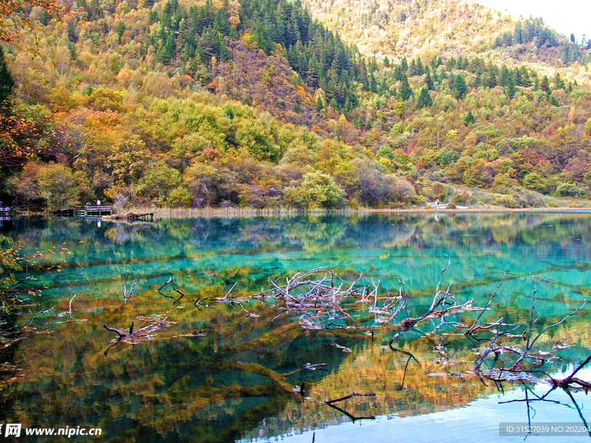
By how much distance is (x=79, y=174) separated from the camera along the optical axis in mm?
44392

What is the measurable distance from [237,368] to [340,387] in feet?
5.13

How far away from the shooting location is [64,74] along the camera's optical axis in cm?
7395

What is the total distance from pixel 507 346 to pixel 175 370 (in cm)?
532

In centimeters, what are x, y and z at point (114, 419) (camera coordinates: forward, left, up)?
(535, 208, -227)

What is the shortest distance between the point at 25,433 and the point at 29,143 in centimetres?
3690

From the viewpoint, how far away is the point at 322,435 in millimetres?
5056

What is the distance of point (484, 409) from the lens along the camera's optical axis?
218 inches

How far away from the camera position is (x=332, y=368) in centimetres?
668

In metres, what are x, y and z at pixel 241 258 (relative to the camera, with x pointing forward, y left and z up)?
(18.46, 2.15, -1.47)

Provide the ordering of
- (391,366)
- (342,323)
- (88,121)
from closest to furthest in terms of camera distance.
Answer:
(391,366)
(342,323)
(88,121)

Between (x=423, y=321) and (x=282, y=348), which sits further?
(x=423, y=321)

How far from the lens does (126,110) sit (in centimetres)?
6253

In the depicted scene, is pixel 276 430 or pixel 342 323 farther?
pixel 342 323

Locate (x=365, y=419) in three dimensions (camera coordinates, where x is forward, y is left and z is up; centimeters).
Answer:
(532, -81, -230)

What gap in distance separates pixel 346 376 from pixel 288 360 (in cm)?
102

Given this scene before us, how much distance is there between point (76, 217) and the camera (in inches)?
1689

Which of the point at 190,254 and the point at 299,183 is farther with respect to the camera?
the point at 299,183

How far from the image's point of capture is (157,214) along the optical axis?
1833 inches

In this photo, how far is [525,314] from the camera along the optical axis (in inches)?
383

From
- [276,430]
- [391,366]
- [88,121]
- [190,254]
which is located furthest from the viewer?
[88,121]

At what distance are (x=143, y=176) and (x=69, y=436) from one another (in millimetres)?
47008

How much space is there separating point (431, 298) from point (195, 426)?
746 centimetres
